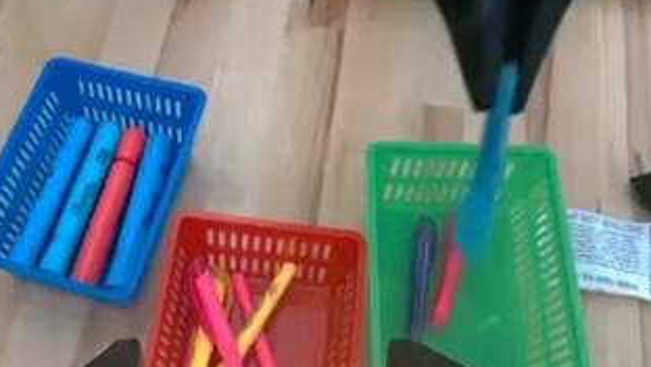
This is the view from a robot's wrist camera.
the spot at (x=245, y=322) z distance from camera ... 41.3 centimetres
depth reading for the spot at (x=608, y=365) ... 43.7 centimetres
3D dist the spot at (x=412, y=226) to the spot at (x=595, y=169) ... 13.8 centimetres
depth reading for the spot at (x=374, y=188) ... 43.1 centimetres
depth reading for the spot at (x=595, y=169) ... 50.7 centimetres
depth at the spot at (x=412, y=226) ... 46.7 centimetres
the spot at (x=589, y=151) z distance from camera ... 51.5 centimetres
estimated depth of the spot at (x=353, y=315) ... 38.0 centimetres
